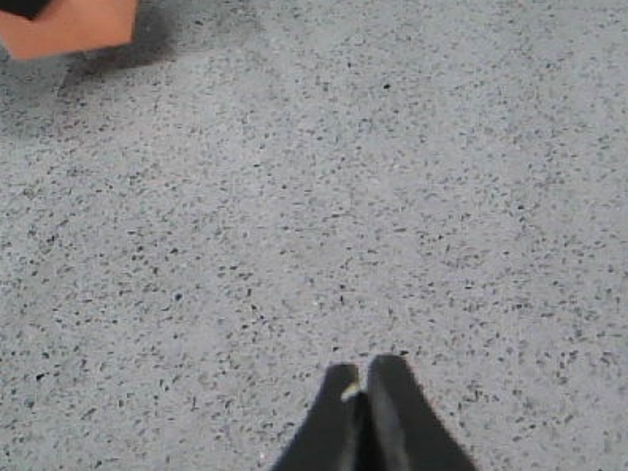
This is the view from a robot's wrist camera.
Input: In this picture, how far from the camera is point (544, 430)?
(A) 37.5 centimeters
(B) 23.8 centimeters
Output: (B)
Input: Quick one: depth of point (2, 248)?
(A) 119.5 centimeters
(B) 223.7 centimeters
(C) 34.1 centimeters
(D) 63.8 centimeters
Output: (C)
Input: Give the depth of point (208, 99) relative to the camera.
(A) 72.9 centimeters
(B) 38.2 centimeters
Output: (B)
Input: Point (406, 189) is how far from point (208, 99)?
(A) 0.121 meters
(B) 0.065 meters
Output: (A)
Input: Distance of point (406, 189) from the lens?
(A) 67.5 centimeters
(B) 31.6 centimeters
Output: (B)
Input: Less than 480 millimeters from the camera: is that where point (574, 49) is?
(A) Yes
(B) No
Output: (A)
